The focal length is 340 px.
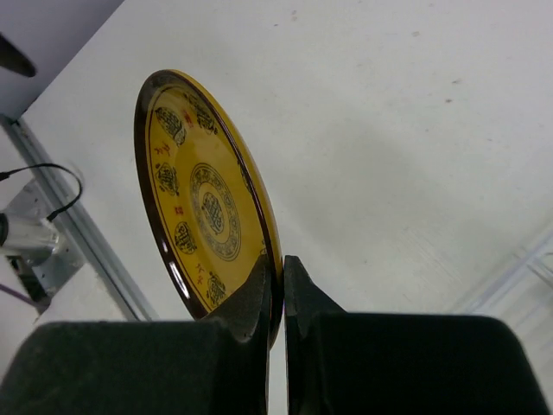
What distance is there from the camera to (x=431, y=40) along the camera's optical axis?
449 mm

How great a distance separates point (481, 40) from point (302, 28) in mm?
244

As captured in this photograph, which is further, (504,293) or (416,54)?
(416,54)

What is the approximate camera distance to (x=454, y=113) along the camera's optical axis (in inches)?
16.74

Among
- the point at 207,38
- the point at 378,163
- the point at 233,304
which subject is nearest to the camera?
the point at 233,304

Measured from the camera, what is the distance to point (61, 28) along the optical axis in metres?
0.627

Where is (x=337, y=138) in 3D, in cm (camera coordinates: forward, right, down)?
(46.2, 7.7, -9.7)

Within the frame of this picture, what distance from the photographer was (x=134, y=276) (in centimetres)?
51.3

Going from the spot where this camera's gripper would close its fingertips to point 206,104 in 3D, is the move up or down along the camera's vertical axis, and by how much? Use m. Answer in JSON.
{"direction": "up", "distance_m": 0.071}

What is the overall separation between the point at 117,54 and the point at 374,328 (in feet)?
2.318

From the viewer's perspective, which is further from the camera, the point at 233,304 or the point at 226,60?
the point at 226,60

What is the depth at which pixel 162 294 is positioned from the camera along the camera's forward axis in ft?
1.620

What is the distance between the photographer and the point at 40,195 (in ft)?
1.896

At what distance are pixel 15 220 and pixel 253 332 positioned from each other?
1.901 ft

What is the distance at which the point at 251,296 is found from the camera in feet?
0.314

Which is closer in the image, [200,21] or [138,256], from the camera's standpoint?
[138,256]

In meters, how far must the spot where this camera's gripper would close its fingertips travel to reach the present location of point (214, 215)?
0.064

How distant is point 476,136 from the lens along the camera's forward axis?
41.3 centimetres

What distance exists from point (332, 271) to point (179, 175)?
274mm

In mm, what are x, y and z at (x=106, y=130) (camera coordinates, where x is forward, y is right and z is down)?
(579, -299, -137)

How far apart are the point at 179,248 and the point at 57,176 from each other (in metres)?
0.493

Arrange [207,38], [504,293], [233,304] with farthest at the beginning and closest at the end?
[207,38], [504,293], [233,304]

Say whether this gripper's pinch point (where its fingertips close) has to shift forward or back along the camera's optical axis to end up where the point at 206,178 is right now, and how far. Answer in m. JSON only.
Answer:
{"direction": "forward", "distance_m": 0.043}

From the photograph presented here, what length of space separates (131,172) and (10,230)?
18.6 centimetres

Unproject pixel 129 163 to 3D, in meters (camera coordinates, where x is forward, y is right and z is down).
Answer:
(0.552, -0.247, -0.075)

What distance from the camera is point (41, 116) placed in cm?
63.0

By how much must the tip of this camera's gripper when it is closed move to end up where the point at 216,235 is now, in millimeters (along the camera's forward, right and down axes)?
(52, -36, -8)
